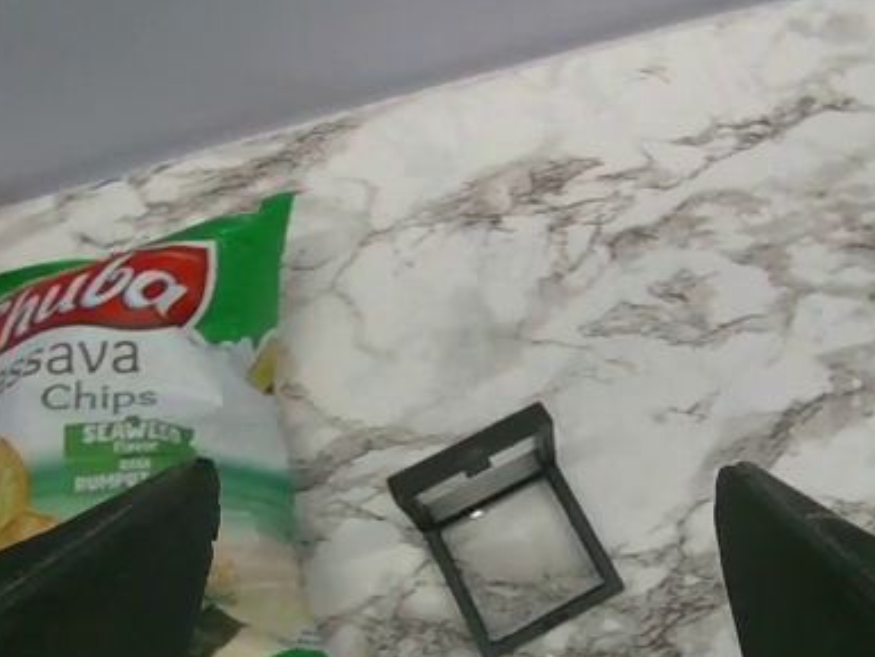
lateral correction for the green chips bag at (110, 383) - Left
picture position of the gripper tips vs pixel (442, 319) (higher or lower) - Lower
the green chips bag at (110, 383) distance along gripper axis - 6 inches
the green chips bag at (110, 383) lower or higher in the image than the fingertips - Higher
